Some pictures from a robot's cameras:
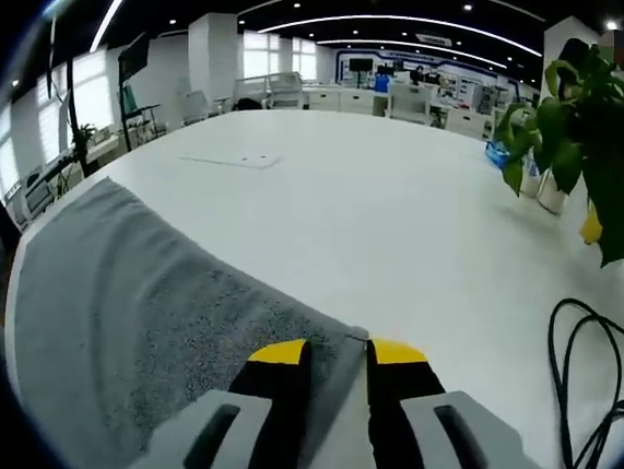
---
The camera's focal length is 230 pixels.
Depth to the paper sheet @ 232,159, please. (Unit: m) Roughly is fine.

0.41

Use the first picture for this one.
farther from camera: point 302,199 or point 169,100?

point 169,100

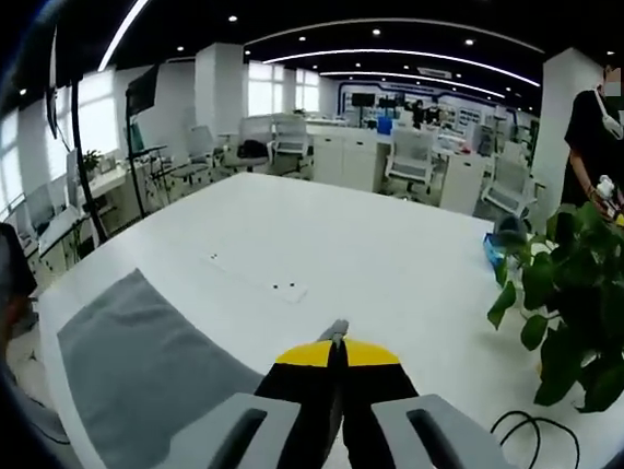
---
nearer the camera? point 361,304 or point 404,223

point 361,304

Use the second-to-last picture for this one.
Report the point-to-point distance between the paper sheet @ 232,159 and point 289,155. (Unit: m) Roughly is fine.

0.11

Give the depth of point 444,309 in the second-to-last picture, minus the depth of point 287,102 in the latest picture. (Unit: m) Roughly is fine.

-5.71

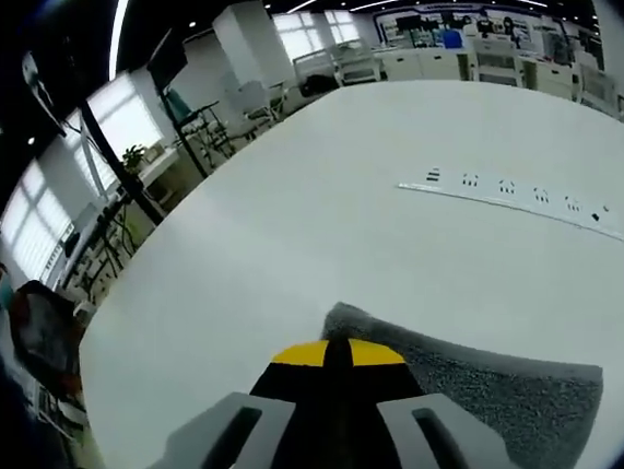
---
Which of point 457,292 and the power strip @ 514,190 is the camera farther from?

power strip @ 514,190

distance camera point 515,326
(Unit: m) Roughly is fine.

0.10

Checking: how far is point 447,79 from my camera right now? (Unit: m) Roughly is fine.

1.58

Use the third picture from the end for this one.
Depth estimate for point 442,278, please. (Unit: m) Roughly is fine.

0.17

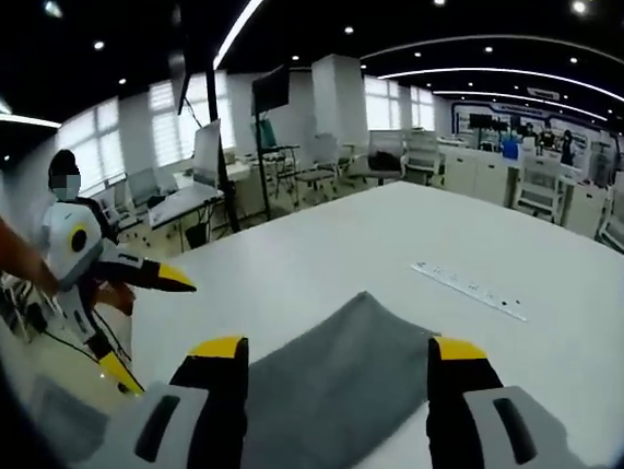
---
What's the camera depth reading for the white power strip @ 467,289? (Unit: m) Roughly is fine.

0.36

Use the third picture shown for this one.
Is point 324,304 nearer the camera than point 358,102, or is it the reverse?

point 324,304

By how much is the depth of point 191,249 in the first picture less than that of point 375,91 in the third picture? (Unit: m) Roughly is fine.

0.39

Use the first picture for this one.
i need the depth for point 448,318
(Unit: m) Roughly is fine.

0.14

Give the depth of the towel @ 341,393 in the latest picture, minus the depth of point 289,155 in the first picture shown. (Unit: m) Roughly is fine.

-0.17

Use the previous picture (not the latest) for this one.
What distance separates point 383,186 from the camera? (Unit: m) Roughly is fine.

0.26

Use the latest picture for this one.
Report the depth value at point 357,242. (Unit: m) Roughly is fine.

0.59

